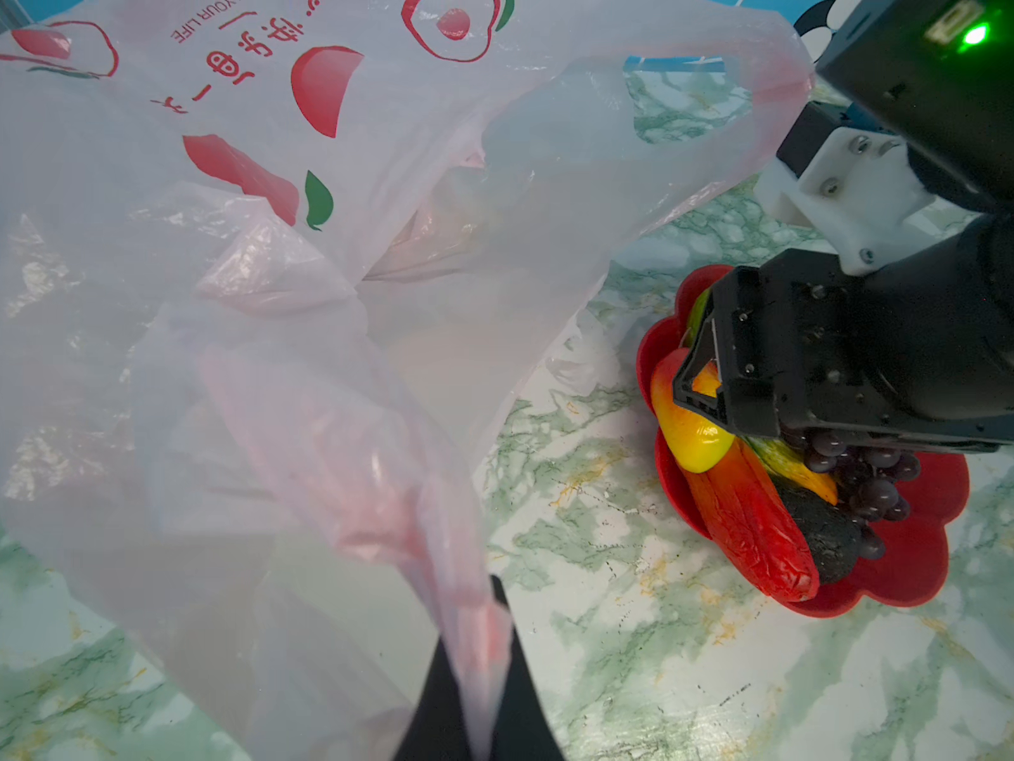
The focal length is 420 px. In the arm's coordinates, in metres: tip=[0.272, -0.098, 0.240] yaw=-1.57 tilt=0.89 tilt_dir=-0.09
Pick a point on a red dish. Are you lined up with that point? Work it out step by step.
Red dish: pixel (898, 579)
Spot straight below the gripper: (471, 599)
Offset right in the image ≈ 0.312 m
Offset up in the image ≈ -0.009 m (measured parallel to the ground, though from here the point appears above the landing spot)
Image right, in the arm's axes = (cos(yaw), sin(yaw)) = (cos(-1.57), sin(-1.57)) = (0.001, -1.000)
Image up, in the arm's axes = (-sin(yaw), cos(yaw)) = (1.000, 0.001)
Move = offset right × image right + offset up × image up = 0.312 × (0.001, -1.000) + (-0.009) × (1.000, 0.001) = (-0.009, -0.312) m
Goal = tip + move = (0.272, -0.098) + (-0.009, -0.312) = (0.263, -0.410) m
Distance to move = √((-0.009)² + (-0.312)²) = 0.312 m
Lined up (within 0.02 m)? 0.312 ≥ 0.02, so no
